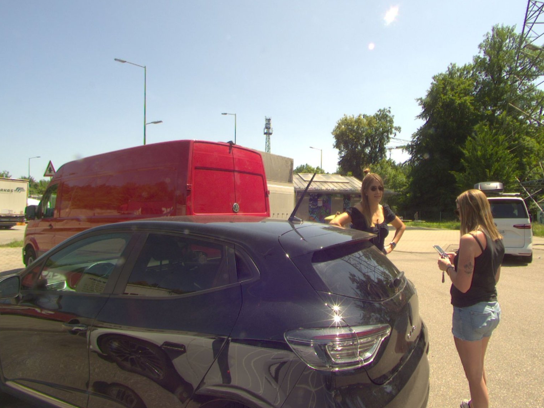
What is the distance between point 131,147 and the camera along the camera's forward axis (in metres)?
6.06

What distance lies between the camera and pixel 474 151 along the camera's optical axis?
3238 centimetres

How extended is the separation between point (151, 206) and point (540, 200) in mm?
44720

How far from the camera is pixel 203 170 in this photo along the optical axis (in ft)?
17.0

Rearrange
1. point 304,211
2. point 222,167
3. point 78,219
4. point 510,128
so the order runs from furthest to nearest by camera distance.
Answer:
1. point 510,128
2. point 304,211
3. point 78,219
4. point 222,167

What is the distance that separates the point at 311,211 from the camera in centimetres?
2931

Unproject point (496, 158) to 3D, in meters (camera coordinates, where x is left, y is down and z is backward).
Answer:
(-19.79, -3.86, -29.77)

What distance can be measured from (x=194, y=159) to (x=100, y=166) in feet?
8.36

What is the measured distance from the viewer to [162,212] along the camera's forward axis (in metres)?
5.24

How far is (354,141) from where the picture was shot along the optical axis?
60.9 meters

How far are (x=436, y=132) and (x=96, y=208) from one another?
51395mm

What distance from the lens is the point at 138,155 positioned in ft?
19.2

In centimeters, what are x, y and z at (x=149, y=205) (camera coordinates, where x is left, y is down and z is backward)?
(186, 2, -548)

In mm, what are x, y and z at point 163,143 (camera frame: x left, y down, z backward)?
(1642, -881, -5456)

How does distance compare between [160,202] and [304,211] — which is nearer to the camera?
[160,202]

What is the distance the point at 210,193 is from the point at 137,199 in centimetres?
129

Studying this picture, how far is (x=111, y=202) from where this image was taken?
618 cm

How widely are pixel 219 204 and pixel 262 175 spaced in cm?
117

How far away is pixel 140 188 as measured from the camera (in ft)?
18.6

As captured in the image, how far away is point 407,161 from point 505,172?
25.1 m

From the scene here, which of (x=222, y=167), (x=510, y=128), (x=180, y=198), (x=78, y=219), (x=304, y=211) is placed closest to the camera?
(x=180, y=198)

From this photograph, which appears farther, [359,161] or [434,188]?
[359,161]

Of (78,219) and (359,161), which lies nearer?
(78,219)
